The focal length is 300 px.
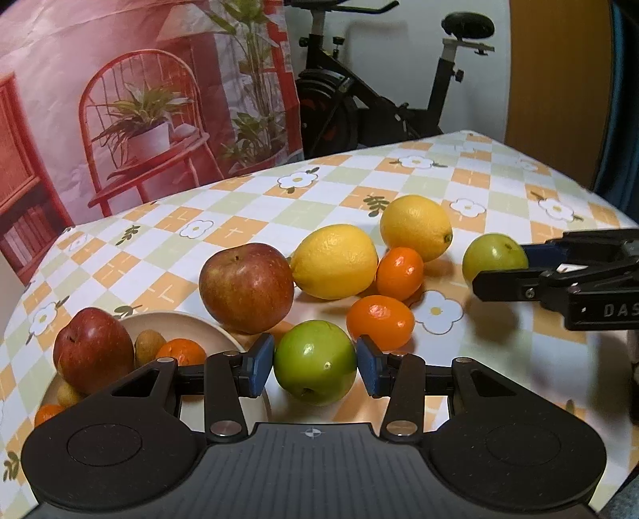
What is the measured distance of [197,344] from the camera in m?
0.184

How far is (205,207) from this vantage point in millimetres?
387

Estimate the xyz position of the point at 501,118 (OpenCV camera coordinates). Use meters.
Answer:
(0.885, -0.707, 1.063)

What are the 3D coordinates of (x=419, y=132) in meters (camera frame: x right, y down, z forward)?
(0.441, -0.563, 1.085)

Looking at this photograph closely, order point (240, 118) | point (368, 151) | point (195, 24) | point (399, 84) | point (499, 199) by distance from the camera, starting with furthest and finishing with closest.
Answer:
point (399, 84) > point (240, 118) > point (195, 24) > point (368, 151) > point (499, 199)

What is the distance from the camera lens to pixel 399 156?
44.3 cm

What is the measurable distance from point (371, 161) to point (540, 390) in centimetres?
38.6

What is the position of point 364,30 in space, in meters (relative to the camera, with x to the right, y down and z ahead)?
(0.258, -1.198, 1.124)

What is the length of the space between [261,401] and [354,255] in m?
0.116

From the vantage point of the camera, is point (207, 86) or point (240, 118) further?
point (240, 118)

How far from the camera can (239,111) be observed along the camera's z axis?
3.172 feet

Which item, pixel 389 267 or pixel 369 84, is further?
pixel 369 84

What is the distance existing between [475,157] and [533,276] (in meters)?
0.377

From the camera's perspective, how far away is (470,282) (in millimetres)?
175

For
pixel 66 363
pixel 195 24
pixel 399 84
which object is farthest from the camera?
pixel 399 84

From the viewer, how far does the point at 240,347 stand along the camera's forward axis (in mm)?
173

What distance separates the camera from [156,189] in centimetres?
79.9

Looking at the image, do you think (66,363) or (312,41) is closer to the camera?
(66,363)

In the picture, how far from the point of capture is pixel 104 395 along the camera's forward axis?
0.064 metres

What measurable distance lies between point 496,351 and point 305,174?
348 millimetres

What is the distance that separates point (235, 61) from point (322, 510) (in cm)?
116.5

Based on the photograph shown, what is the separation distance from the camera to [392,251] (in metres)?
0.219

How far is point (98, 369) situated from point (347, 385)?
0.155 meters
